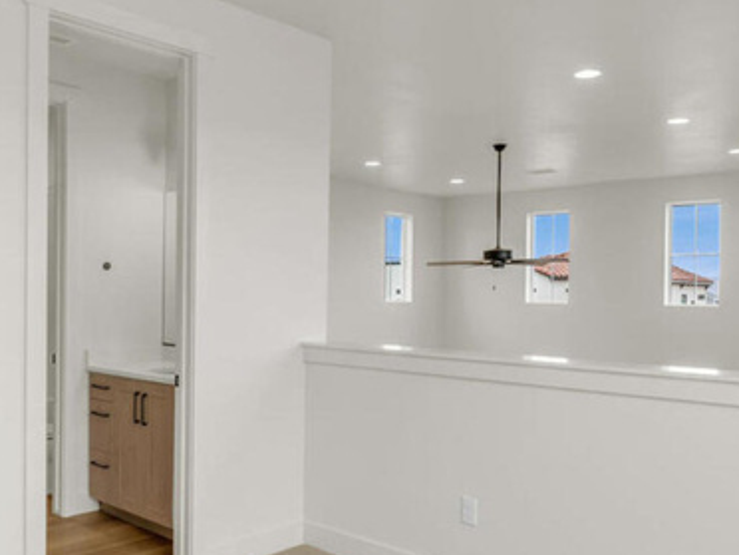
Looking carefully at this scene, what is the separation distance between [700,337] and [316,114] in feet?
20.2

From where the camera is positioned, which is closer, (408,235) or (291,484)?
(291,484)

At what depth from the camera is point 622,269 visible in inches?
370

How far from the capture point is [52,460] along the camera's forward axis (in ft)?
16.6

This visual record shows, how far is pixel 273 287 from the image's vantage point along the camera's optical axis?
397 centimetres

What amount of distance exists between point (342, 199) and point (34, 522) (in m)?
7.00

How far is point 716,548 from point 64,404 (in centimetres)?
353

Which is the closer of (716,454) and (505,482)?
(716,454)

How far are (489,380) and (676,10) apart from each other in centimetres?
191

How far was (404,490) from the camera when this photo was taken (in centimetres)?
374

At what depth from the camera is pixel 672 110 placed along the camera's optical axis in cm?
587

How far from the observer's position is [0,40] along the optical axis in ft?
9.38

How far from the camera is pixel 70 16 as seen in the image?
10.1 ft

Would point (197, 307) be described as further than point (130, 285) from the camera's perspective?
No

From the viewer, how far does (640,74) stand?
493 cm

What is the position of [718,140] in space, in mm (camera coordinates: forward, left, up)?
(6953, -2874, 1130)

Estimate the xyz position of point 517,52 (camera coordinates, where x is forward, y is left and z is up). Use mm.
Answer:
(4511, -789, 1222)

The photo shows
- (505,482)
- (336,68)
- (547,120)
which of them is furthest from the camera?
(547,120)

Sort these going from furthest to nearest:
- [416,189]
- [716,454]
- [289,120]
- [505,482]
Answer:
1. [416,189]
2. [289,120]
3. [505,482]
4. [716,454]

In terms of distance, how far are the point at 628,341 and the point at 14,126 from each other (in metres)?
7.81

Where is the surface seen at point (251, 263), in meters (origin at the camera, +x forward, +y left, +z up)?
(3.84, 0.58, 0.06)

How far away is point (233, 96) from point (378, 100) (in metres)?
2.08

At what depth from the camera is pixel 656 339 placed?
913cm
